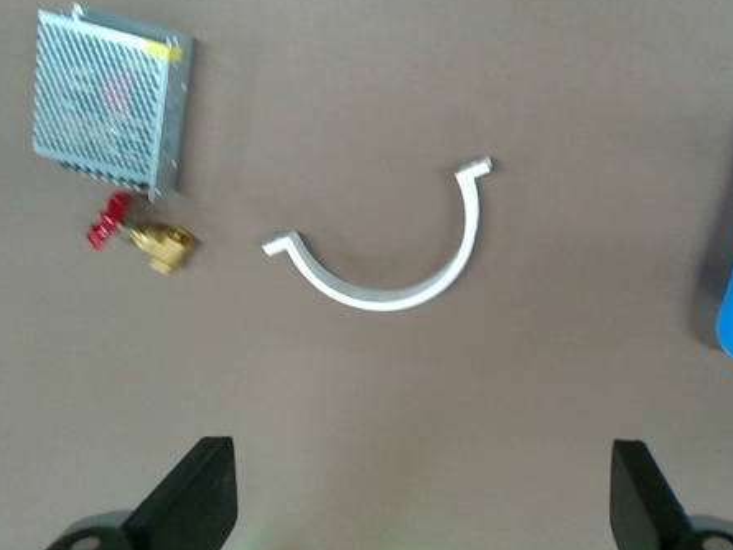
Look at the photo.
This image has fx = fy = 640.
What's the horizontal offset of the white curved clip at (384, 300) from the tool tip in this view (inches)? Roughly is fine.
left 2 in
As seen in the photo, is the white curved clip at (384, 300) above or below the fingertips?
above
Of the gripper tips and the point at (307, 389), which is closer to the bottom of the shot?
the gripper tips
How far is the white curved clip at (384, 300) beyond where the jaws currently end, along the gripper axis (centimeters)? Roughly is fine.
37 cm
